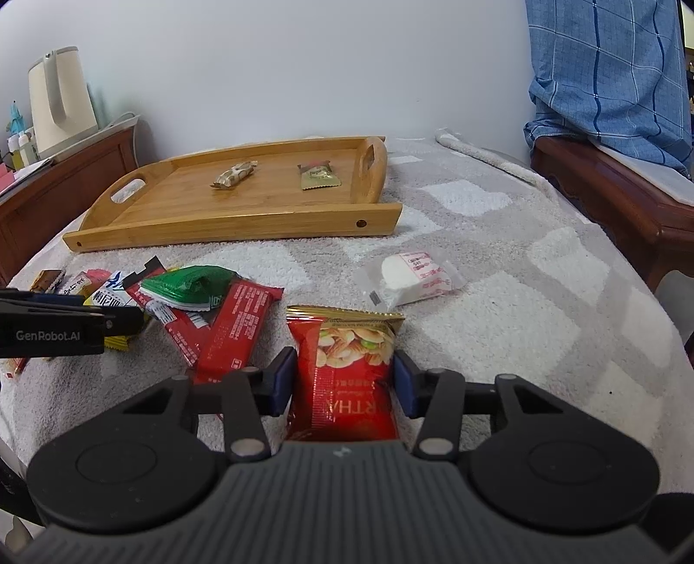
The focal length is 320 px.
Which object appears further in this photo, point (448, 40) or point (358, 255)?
point (448, 40)

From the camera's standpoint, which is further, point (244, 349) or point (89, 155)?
point (89, 155)

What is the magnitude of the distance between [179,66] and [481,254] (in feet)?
2.58

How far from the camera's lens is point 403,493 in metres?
0.04

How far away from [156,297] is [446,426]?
0.18 m

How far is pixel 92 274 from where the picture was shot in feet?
0.74

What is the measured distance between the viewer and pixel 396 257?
212 millimetres

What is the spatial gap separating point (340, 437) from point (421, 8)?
716 millimetres

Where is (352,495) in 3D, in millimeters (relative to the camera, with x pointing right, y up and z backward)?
(1, -36, -45)

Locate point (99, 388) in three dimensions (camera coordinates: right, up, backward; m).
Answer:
(-0.168, -0.076, -0.165)

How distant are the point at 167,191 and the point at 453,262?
367mm

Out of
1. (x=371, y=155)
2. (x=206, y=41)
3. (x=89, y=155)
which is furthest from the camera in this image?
(x=206, y=41)

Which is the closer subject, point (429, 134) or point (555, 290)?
point (555, 290)

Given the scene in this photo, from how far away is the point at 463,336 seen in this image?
7.14 inches

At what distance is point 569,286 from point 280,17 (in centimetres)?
70.6

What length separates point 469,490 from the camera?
0.142ft

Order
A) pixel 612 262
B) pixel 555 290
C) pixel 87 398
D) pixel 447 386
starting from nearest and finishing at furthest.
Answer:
pixel 447 386
pixel 87 398
pixel 555 290
pixel 612 262

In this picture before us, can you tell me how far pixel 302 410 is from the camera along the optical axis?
0.370 ft

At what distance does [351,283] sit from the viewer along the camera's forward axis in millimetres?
221

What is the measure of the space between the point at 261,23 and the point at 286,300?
2.150ft

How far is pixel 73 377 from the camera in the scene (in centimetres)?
16.9

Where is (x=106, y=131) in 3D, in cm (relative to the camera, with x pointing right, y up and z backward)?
(-55.3, 34.0, -54.3)

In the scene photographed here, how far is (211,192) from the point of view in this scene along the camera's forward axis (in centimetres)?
35.3
